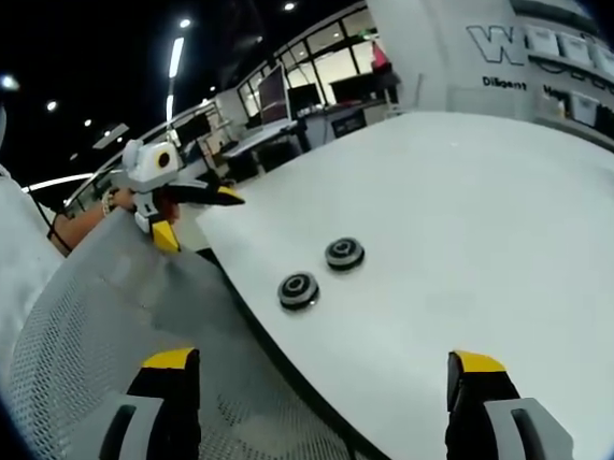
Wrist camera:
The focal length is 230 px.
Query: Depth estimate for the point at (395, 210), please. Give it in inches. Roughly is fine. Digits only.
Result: 12
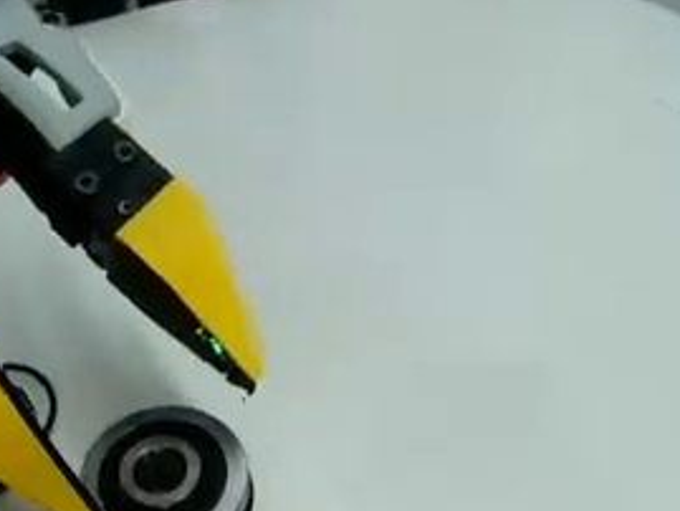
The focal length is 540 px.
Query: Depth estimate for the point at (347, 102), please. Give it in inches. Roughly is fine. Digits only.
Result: 13
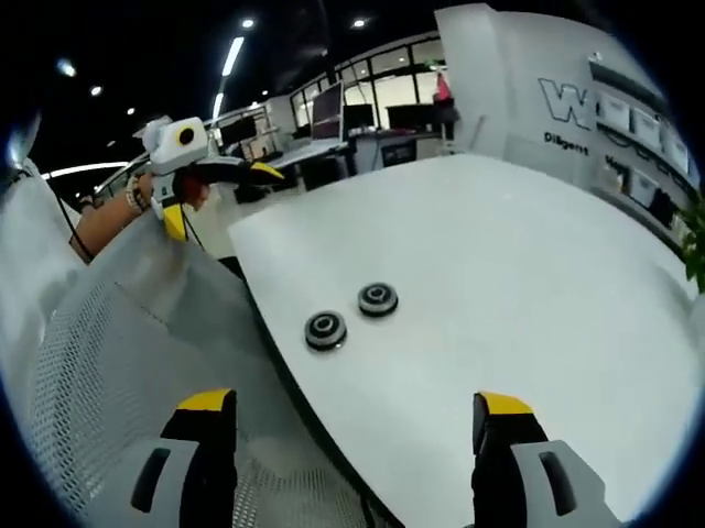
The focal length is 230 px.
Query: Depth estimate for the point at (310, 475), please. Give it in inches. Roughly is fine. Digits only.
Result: 5
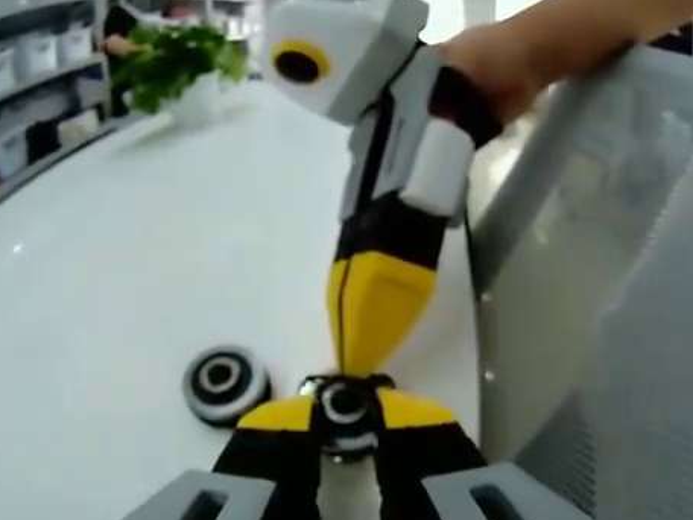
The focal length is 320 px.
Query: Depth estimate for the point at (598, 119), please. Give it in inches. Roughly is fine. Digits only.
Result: 5
